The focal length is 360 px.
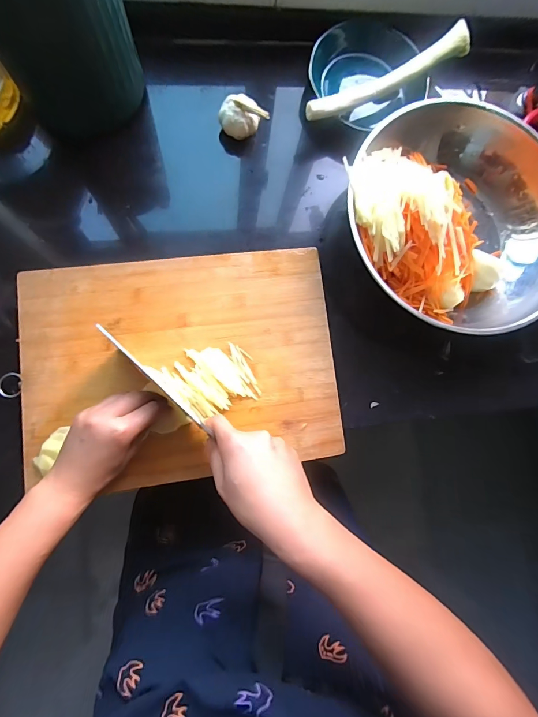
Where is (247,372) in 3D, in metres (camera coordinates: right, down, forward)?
(-0.026, 0.018, 0.442)

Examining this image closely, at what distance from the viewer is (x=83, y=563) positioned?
152.3 cm

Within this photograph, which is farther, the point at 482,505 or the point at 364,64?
the point at 482,505

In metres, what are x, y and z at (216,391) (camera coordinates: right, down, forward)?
(-0.063, 0.040, 0.428)

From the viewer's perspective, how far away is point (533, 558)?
131.1 cm

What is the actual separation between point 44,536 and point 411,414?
0.447 m

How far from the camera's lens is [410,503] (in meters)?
1.889

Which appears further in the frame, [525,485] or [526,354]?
[525,485]

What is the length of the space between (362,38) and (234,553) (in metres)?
0.743

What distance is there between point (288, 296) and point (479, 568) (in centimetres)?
169.8

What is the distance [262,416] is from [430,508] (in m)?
1.661

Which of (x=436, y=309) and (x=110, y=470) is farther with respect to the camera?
(x=436, y=309)

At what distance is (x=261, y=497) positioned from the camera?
292 millimetres

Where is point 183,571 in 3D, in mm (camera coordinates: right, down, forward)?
(-108, 271, 454)

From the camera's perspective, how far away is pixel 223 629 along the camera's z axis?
1.122 feet

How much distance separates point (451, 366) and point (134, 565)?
51.8 centimetres

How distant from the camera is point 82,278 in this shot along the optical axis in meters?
0.433

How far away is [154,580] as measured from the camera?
0.459 meters

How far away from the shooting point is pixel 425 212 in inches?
16.30

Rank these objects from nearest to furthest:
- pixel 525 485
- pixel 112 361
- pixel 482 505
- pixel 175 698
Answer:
pixel 175 698, pixel 112 361, pixel 525 485, pixel 482 505

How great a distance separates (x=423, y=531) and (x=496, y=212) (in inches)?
67.53

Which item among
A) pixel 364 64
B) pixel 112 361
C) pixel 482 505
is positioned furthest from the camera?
pixel 482 505

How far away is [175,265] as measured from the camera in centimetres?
44.6
